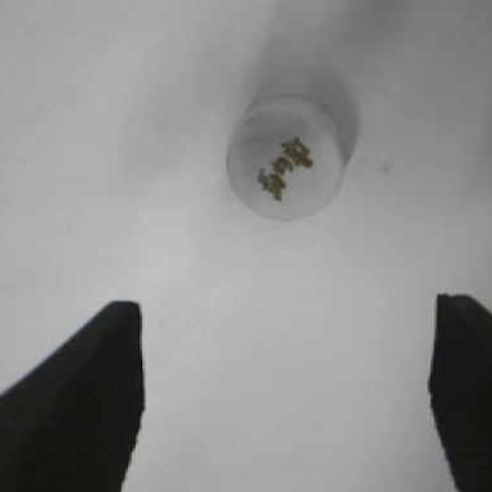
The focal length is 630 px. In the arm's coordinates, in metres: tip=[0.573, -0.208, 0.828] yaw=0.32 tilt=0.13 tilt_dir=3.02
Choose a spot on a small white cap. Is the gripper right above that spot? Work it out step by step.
Small white cap: at (285, 156)
Going straight down, the gripper lands at: (305, 249)
Error right in the image ≈ -0.003 m
Error up in the image ≈ 0.028 m
Image right, in the arm's axes = (cos(yaw), sin(yaw)) = (cos(0.32), sin(0.32)) = (0.949, 0.315)
Image up, in the arm's axes = (-sin(yaw), cos(yaw)) = (-0.315, 0.949)
Move = error right × image right + error up × image up = -0.003 × (0.949, 0.315) + 0.028 × (-0.315, 0.949) = (-0.012, 0.026) m
New position = tip + move = (0.573, -0.208) + (-0.012, 0.026) = (0.561, -0.182) m
Length of the move = √((-0.012)² + 0.026²) = 0.029 m
Lined up (within 0.02 m)? 0.029 ≥ 0.02, so no
